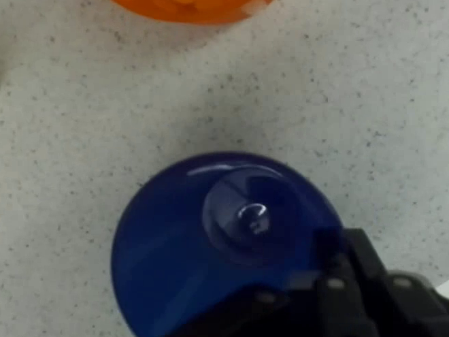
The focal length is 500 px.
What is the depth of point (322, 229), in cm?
16.3
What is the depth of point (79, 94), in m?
0.24
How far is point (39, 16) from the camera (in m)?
0.24
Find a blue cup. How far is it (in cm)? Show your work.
Pixel: (186, 247)
Edge pixels: (111, 274), (320, 193)
Apparent span = √((320 - 111)² + (274 - 193)²) = 224 px
True span ≈ 8.0 cm
Distance = focal length × true span / apparent span = 500 × 8.0 / 224 = 17.9 cm
